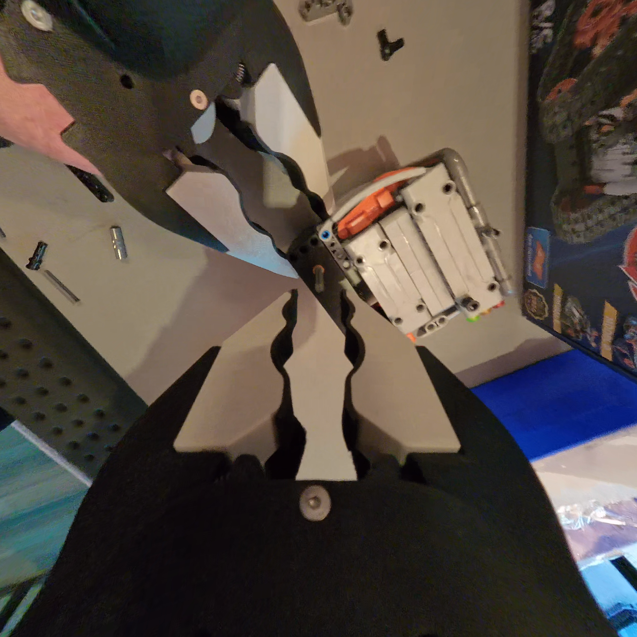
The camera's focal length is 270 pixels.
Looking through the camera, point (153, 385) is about 27.7 centimeters away.
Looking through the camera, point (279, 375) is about 8.1 centimeters away.
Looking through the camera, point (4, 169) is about 19.1 centimeters away.
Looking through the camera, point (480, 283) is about 15.6 centimeters away.
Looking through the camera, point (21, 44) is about 7.6 centimeters away.
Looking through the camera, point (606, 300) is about 18.7 centimeters away.
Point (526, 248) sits 24.8 centimeters from the camera.
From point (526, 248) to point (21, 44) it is 32.6 centimeters.
